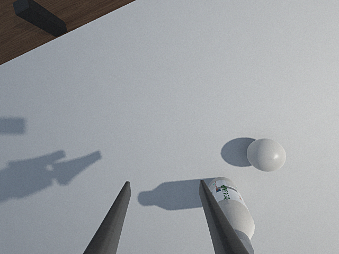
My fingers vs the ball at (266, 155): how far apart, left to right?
Right 15.8 cm

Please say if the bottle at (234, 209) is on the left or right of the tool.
Right

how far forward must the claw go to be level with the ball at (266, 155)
9.2 cm

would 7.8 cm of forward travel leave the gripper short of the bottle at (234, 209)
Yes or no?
No

